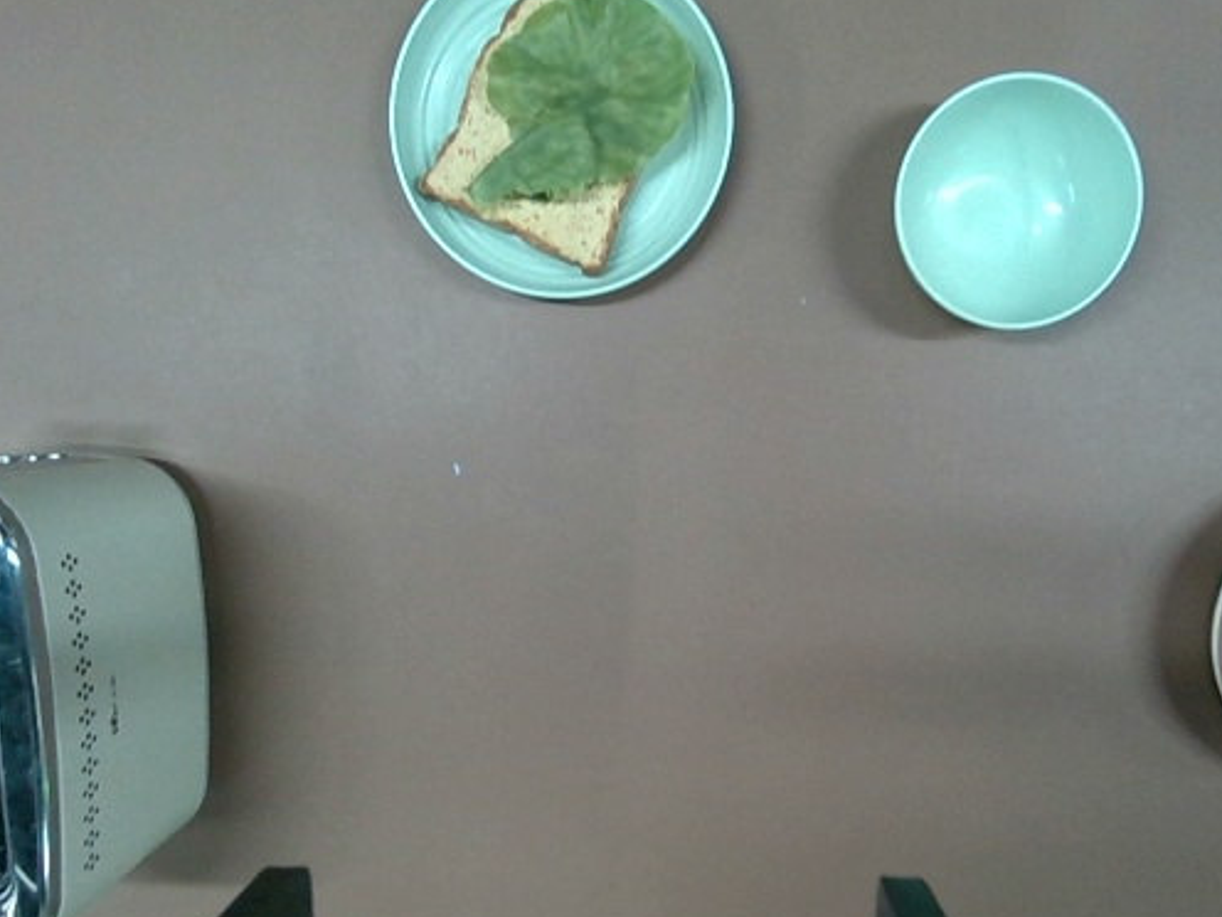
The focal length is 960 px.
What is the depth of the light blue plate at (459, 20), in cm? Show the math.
Actual span ≈ 19.9 cm
Edge pixels: (390, 133), (732, 133)
Apparent span = 732 − 390 = 342 px
Distance from the camera = focal length × actual span ÷ apparent span = 960 × 19.9 ÷ 342 = 55.9 cm
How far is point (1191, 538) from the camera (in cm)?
59.6
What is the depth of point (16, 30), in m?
0.571
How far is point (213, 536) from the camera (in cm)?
61.3
